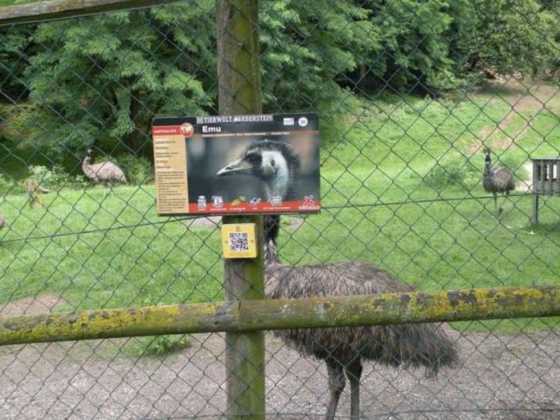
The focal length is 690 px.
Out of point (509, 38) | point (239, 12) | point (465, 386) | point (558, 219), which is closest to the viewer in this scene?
point (239, 12)

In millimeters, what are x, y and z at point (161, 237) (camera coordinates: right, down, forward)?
(-1426, 330, 8319)

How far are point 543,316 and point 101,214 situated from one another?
7.73 metres

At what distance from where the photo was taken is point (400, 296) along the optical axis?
2.32 m

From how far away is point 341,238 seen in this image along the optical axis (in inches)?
312

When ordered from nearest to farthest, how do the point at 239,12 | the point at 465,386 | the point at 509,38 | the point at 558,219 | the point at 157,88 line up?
the point at 239,12 < the point at 509,38 < the point at 465,386 < the point at 558,219 < the point at 157,88

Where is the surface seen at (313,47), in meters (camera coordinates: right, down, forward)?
(0.20, -0.95, 4.03)

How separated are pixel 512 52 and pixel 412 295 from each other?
1.64 m

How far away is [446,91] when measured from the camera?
4.07 metres

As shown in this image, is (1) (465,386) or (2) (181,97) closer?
(1) (465,386)

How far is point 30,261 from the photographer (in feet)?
24.5

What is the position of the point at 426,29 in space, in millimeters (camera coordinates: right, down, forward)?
(684, -845, 3223)

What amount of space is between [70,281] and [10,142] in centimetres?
1268

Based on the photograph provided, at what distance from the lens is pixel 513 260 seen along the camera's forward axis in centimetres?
713

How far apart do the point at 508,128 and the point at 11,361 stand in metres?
11.1

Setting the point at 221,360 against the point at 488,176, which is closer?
the point at 221,360

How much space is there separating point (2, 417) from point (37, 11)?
9.34ft

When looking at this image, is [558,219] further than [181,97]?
No

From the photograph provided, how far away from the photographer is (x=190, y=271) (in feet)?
23.0

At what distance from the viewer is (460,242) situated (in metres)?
7.96

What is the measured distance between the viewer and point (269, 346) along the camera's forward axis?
209 inches

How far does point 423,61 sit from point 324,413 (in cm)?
286

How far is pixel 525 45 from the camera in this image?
389 centimetres
